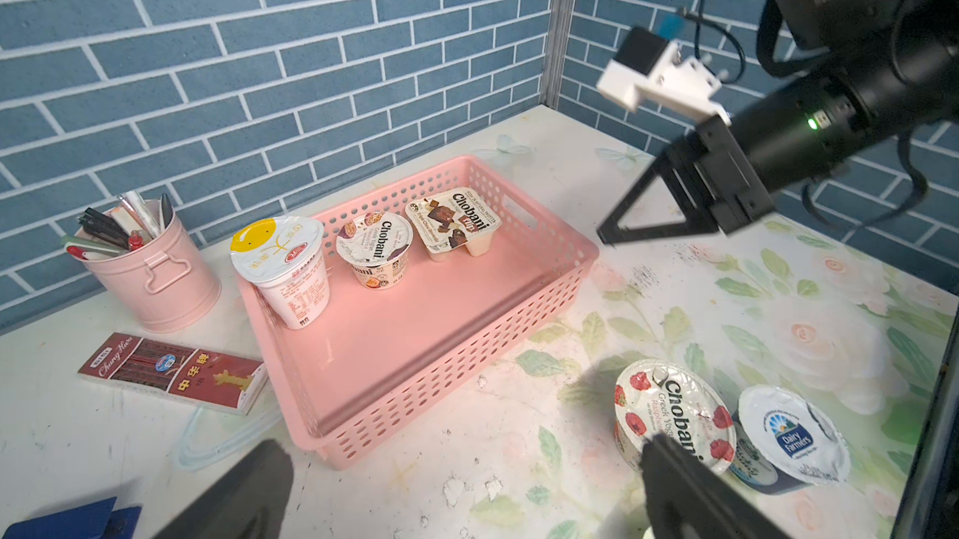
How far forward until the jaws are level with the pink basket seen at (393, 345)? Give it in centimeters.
25.6 cm.
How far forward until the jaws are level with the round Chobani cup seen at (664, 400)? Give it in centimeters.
16.7 cm.
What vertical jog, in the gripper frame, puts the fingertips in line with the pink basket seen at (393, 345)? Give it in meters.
Down: 0.206 m.
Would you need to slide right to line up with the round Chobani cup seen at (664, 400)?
Yep.
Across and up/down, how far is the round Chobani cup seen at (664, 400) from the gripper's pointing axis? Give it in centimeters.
Right: 17.9 cm and down: 18.5 cm.
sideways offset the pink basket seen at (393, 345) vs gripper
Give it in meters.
Left: 0.079 m.
